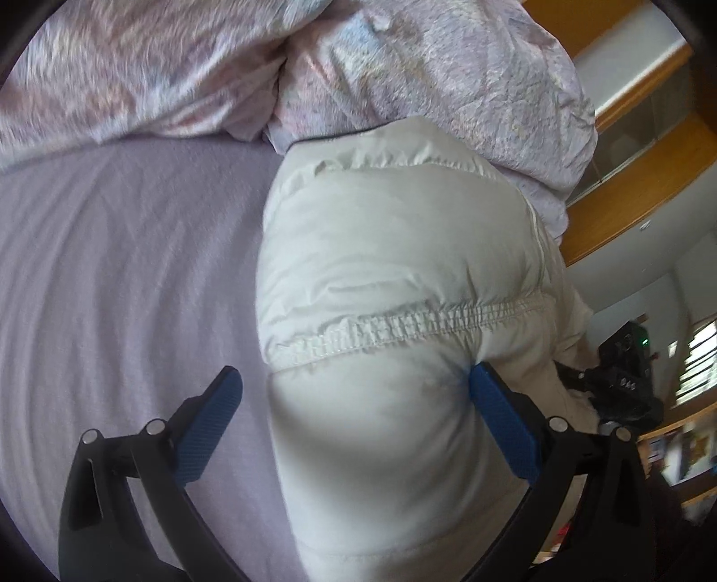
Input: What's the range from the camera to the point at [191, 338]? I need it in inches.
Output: 5.3 inches.
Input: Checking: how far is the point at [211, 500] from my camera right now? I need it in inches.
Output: It's roughly 3.6 inches from the lens.
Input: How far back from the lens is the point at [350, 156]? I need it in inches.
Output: 4.9 inches.
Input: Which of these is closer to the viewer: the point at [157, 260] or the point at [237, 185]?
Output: The point at [157, 260] is closer to the camera.
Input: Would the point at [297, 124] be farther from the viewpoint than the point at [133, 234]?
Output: yes
